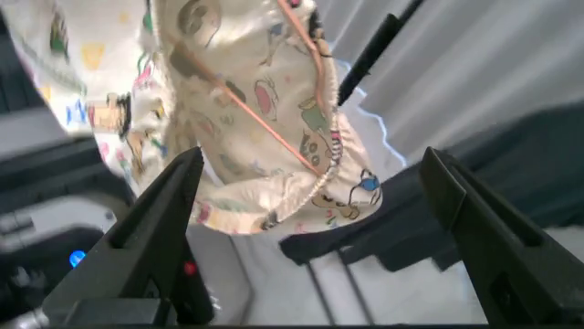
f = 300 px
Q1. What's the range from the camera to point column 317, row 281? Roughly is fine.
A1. 1.06 metres.

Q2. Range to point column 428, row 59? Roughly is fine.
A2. 1.25 metres.

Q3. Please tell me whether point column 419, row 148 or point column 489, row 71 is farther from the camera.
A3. Point column 419, row 148.

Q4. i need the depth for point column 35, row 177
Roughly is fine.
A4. 0.33 metres.

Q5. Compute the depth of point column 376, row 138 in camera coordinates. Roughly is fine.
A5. 1.50 metres.

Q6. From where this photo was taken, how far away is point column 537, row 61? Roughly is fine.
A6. 0.90 metres.

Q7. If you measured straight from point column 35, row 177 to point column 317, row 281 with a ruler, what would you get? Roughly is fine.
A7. 0.93 metres.

